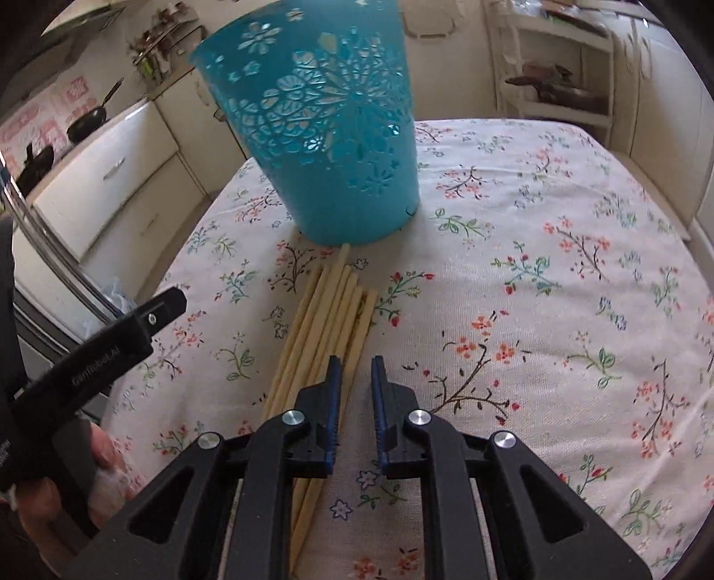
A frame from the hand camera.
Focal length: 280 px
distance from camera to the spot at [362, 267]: 172 millimeters
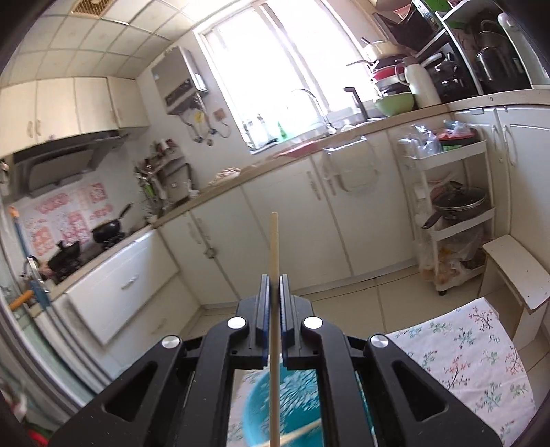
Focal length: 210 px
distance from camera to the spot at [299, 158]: 896 millimeters
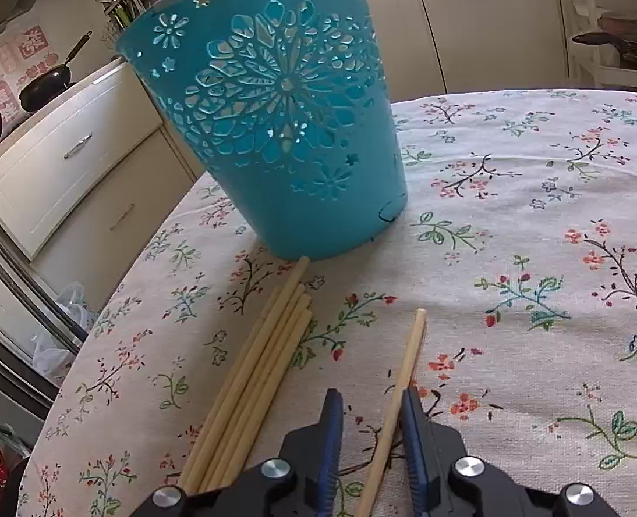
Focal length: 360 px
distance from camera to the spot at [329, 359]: 149 millimeters
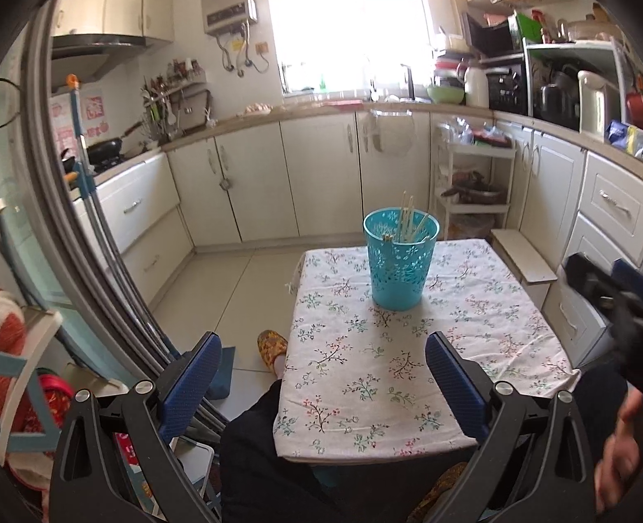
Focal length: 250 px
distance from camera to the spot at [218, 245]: 1531 millimeters
